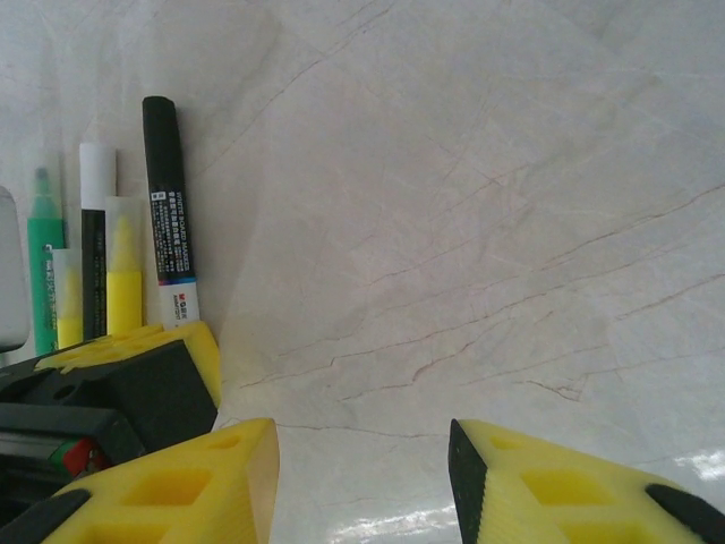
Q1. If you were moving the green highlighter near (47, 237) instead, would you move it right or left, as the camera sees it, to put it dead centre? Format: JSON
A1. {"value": "right"}

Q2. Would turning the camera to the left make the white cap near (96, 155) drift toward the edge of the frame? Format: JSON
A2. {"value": "no"}

